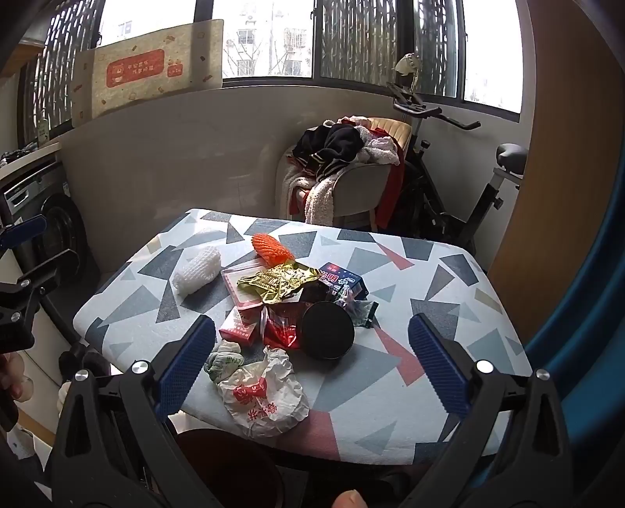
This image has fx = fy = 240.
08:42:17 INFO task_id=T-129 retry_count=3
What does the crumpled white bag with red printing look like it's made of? It looks like thin plastic.
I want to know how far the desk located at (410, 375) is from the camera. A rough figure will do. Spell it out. thirty-two centimetres
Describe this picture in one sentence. Two gripper jaws reach toward a table with a geometric-patterned cover and a pile of wrappers, bags and small boxes on it, in a room with windows, a chair heaped with clothes and an exercise bike.
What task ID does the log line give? T-129
